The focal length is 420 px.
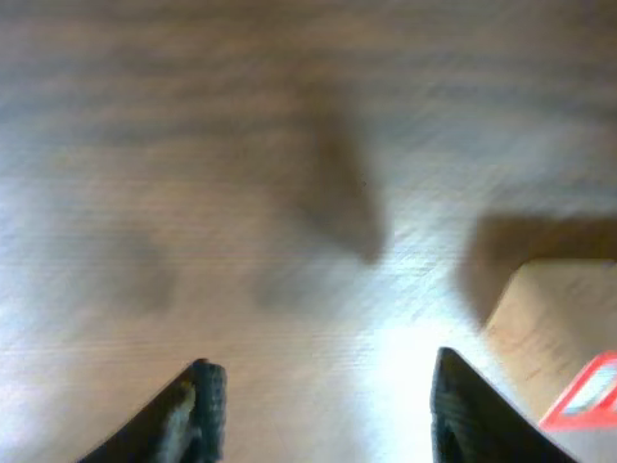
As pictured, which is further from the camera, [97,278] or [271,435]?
[271,435]

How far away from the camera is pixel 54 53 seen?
0.067 m

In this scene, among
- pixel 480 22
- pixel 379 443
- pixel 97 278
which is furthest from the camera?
pixel 379 443

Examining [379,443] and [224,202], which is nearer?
[224,202]

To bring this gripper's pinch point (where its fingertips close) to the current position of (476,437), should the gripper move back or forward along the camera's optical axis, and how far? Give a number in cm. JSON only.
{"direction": "back", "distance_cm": 2.2}

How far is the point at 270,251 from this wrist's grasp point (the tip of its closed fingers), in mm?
31

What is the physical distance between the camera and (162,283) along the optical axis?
0.097 m

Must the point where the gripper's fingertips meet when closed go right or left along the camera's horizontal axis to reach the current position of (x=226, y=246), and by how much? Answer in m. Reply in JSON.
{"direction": "left", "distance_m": 0.018}

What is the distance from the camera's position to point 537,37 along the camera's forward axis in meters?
0.076

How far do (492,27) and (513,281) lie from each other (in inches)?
2.61

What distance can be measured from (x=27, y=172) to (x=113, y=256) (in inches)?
0.92

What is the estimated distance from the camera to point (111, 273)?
9.4 cm

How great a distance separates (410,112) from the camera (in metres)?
0.081

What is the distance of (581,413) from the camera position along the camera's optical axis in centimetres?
10.1

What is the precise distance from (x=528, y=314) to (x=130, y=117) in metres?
0.102

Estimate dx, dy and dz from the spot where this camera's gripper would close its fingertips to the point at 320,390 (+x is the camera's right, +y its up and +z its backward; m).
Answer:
(0.004, -0.016, -0.035)

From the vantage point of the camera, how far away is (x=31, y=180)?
0.079m

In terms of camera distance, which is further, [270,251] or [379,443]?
[379,443]

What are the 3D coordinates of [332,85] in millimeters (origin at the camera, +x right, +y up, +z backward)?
(4, 27, -76)

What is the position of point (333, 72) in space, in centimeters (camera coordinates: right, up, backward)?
(0.4, 2.8, -7.5)

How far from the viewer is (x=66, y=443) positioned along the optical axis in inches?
5.07

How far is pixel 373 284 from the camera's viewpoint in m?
0.106

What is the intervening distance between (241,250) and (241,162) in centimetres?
2.2

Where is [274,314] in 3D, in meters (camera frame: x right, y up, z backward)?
(-0.009, -0.021, -0.108)

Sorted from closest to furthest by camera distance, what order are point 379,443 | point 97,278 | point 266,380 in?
point 97,278, point 266,380, point 379,443

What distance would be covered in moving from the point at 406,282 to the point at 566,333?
0.038 metres

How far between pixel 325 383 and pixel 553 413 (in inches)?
2.42
